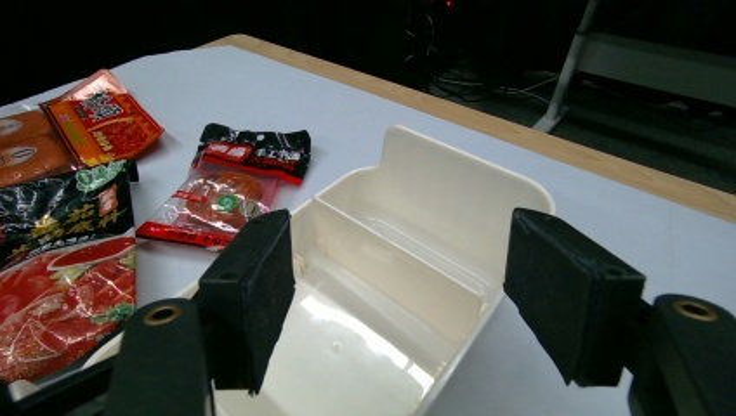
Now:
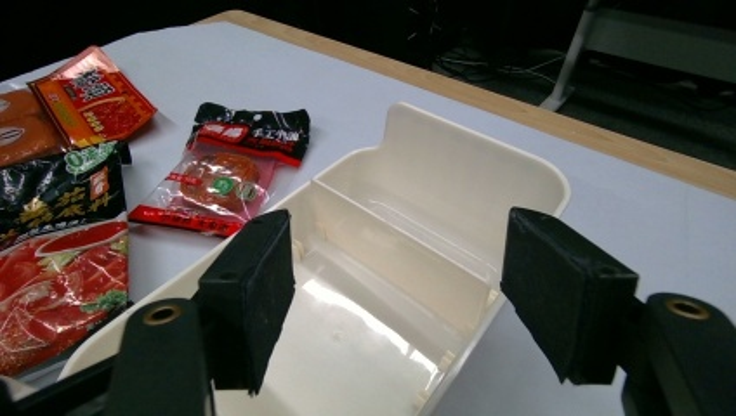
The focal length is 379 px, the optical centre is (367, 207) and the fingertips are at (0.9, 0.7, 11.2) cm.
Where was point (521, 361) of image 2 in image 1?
[512, 372]
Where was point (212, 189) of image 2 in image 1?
[217, 207]
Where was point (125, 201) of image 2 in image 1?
[133, 218]
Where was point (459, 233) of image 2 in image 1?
[453, 248]
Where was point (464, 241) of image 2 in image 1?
[458, 257]
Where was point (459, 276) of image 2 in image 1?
[453, 290]
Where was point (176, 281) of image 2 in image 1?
[182, 293]
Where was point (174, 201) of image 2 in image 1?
[180, 218]
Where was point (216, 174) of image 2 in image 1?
[220, 191]
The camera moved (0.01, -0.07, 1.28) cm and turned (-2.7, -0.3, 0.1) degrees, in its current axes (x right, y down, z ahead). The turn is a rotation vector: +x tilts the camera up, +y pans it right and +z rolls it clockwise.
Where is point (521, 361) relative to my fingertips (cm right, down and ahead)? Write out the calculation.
Same point in image 1: (512, 372)
Lens distortion: small
With the camera's turn undone = (512, 372) rotated by (2.7, 0.3, -0.1) degrees = (512, 351)
Shift in y = 351 - 361 = -10 px
Pixels from centre = 351 - 207 = 144 px
Depth = (focal length * move down - pixels from centre * move ahead) / shift = (379 * (-0.07) - 144 * 1.28) / (-10) = (-26.53 - 184.32) / (-10) = -210.85 / (-10) = 21.1 cm
Right of the camera = (x - centre x) * depth / focal length = (521 - 367) * 21.1 / 379 = 8.6 cm
Down from the camera = (y - centre y) * depth / focal length = (361 - 207) * 21.1 / 379 = 8.6 cm
From the fingertips = (right, down, depth) - fingertips = (8.6, 8.6, 21.1) - (0.9, 0.7, 11.2) = (7.7, 7.9, 9.9) cm
Between the fingers? no
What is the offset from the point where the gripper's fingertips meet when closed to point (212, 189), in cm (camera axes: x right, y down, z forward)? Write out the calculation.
Same point in image 1: (217, 207)
Lens distortion: small
With the camera's turn undone = (217, 207) rotated by (2.7, 0.3, -0.1) degrees = (219, 189)
Shift in x = 219 - 212 = 7 px, too small to triangulate
Estimated depth ≈ 29.2 cm
Right of the camera = (x - centre x) * depth / focal length = (212 - 367) * 29.2 / 379 = -11.9 cm
Down from the camera = (y - centre y) * depth / focal length = (189 - 207) * 29.2 / 379 = -1.4 cm
From the fingertips = (right, down, depth) - fingertips = (-11.9, -1.4, 29.2) - (0.9, 0.7, 11.2) = (-12.8, -2.1, 18.0) cm
Between the fingers? no
